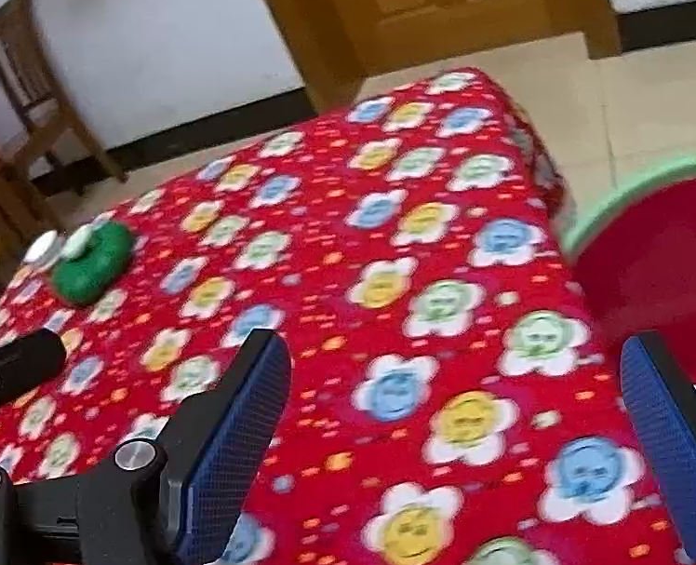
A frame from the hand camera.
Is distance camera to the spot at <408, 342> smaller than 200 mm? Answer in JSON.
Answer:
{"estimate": false}
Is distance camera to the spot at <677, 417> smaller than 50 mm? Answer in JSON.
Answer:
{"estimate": false}
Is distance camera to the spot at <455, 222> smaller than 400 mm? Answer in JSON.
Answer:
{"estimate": true}
